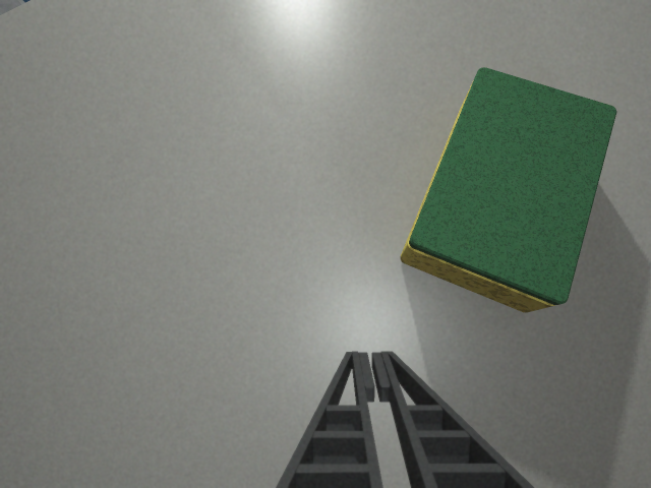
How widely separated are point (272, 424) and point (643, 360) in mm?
194

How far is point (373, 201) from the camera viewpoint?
219mm

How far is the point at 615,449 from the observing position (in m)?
0.17

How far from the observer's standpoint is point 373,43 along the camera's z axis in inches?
10.10

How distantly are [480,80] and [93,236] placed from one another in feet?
0.80

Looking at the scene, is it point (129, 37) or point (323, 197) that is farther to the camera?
point (129, 37)

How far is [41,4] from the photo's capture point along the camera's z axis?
0.932 feet

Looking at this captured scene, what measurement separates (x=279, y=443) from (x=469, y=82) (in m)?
0.25

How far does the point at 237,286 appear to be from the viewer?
208 millimetres

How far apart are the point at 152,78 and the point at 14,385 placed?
209 millimetres

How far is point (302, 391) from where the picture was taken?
0.19 m

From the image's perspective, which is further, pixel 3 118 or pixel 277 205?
pixel 3 118

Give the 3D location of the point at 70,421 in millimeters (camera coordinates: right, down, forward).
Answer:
(-134, 93, 190)

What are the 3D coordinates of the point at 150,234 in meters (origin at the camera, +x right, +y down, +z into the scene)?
(-0.107, -0.006, 0.220)

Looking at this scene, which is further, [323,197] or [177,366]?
[323,197]

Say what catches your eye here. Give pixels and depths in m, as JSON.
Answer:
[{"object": "sponge", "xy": [513, 192], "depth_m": 0.178}]

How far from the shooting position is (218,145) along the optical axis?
0.777 feet

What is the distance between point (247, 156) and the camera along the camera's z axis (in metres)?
0.23
